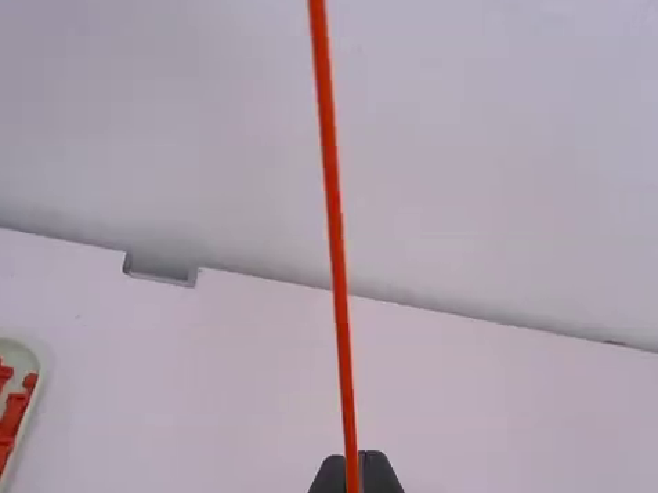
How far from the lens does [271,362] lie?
1.513 feet

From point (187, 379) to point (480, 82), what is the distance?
1.119 ft

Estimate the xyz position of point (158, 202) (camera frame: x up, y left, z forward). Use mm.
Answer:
(39, 154, 500)

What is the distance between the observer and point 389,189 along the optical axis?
515mm

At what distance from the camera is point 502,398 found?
51.8 centimetres

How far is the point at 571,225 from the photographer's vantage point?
560 millimetres

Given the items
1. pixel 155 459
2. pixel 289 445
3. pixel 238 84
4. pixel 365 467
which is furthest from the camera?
pixel 238 84

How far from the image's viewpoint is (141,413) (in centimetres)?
38.7

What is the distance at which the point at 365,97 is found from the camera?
459 millimetres

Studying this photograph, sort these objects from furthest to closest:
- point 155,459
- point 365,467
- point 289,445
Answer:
point 289,445, point 155,459, point 365,467

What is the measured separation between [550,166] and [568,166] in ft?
0.061

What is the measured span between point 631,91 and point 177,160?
402 millimetres

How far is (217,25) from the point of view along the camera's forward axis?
41.6cm

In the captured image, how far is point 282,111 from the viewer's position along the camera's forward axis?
1.508 ft

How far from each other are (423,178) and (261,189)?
0.493ft

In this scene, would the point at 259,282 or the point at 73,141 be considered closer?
the point at 73,141

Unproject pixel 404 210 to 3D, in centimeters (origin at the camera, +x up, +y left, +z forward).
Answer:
(3.4, -7.4, 53.0)

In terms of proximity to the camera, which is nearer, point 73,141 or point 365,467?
point 365,467

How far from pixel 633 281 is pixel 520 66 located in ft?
1.053

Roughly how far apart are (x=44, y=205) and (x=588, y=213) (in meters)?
0.523

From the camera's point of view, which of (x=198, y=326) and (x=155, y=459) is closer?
(x=155, y=459)

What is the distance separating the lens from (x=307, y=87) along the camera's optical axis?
45.0 centimetres

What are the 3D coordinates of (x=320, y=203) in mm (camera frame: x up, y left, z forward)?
(40, 8, 518)
